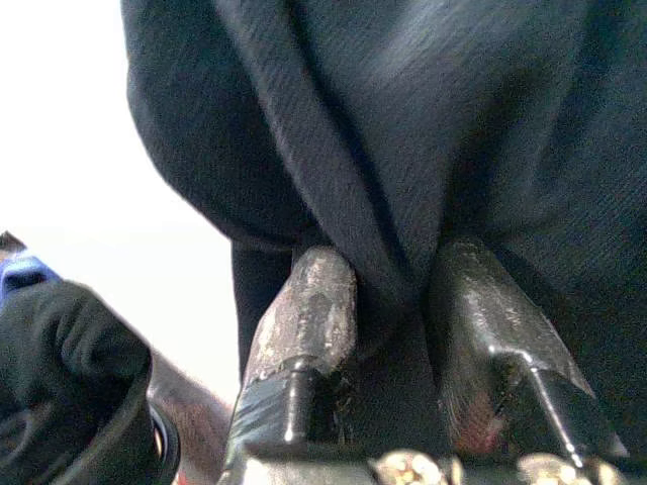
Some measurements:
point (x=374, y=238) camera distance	7.1 centimeters
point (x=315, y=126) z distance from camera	6.7 centimeters
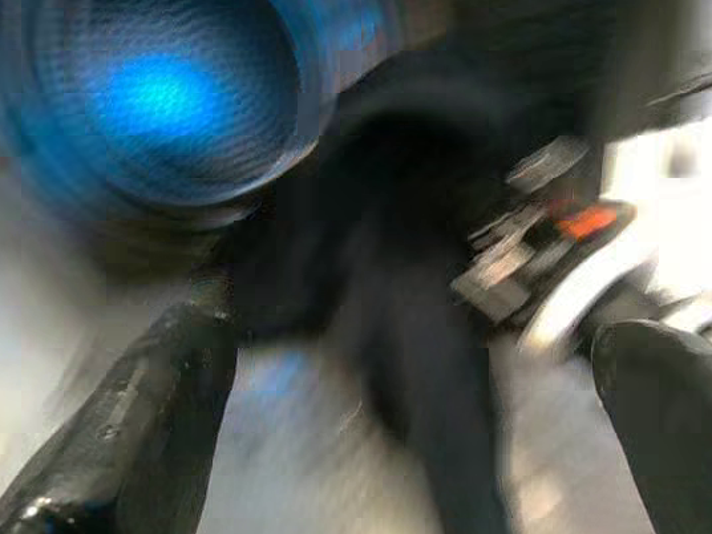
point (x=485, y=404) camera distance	21.6 centimeters
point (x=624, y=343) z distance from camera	9.1 centimeters
